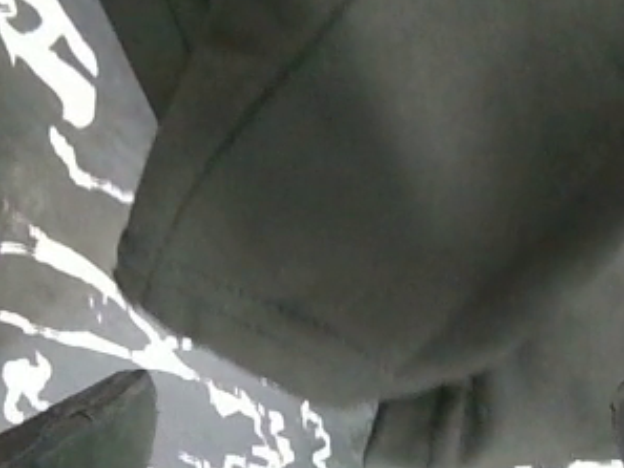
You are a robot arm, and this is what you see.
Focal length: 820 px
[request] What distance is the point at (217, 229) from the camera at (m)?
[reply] Roughly 0.159 metres
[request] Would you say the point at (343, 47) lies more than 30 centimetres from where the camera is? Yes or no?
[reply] No
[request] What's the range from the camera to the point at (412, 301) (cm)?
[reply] Roughly 16.2 centimetres
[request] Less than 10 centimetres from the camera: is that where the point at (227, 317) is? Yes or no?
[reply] No
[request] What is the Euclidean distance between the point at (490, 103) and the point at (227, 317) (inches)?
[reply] Roughly 2.6 inches
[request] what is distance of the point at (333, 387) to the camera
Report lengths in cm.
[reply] Roughly 16.9 centimetres
